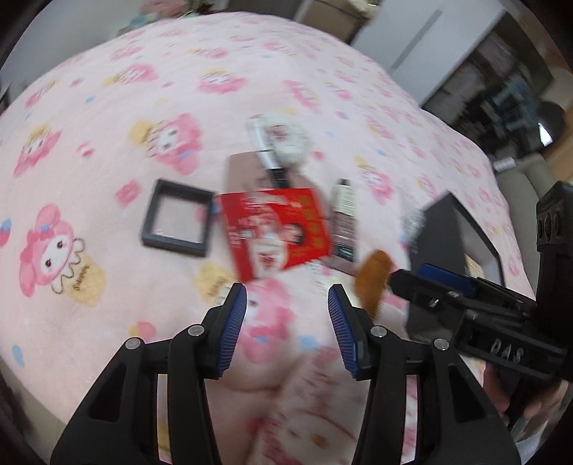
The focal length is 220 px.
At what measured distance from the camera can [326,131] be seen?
0.36 m

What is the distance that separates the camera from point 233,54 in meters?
0.35

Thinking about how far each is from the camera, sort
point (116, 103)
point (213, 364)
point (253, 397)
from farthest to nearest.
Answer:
1. point (116, 103)
2. point (253, 397)
3. point (213, 364)

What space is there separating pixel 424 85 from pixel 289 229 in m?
1.97

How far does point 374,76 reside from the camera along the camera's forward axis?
72.7cm

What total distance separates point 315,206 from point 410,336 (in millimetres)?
238

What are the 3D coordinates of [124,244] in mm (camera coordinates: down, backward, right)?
(10, -166, -151)

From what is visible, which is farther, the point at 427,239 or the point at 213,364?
the point at 427,239

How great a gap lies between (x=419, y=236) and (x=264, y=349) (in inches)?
12.81

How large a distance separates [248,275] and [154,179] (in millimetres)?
144

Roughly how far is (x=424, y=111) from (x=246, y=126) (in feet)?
3.49

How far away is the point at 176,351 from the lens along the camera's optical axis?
62 mm

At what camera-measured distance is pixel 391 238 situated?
334mm

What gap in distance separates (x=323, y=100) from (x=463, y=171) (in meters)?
0.79

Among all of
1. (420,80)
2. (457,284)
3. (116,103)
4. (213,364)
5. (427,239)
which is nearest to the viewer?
(213,364)

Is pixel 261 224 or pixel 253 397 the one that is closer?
pixel 253 397

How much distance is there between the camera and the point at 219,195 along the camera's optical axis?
0.21 m

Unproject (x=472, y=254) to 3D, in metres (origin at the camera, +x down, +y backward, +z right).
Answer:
(0.051, -0.393, 0.462)

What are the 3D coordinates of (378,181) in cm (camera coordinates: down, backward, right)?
(-9.9, -38.2, 17.6)

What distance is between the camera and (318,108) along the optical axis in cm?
38.2

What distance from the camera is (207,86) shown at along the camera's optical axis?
283mm

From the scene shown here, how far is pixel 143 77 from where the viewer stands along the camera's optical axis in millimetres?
240

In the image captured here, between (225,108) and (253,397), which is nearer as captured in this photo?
(253,397)
